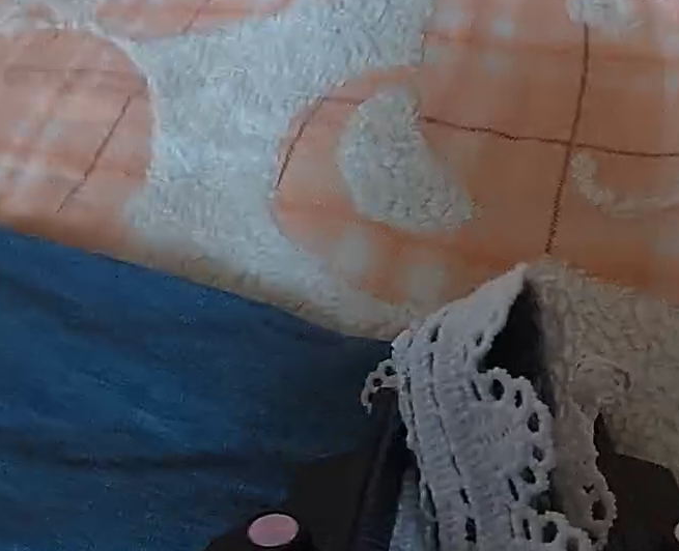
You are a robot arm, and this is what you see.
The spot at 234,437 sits 126 mm from the camera.
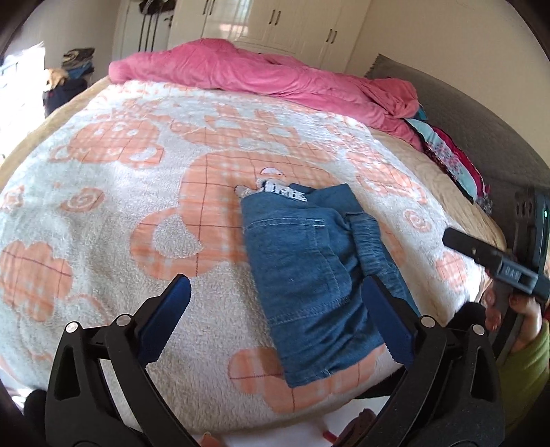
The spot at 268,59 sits 1147 mm from the camera.
